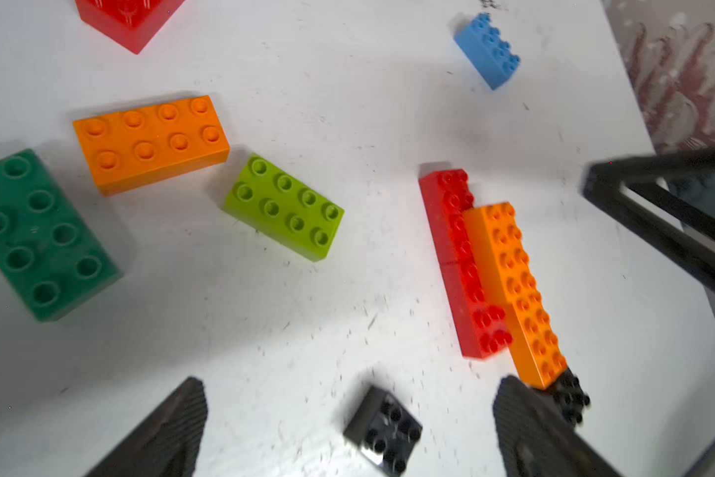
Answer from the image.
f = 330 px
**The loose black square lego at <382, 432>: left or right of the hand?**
Right

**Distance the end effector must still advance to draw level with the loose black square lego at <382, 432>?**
4.7 centimetres

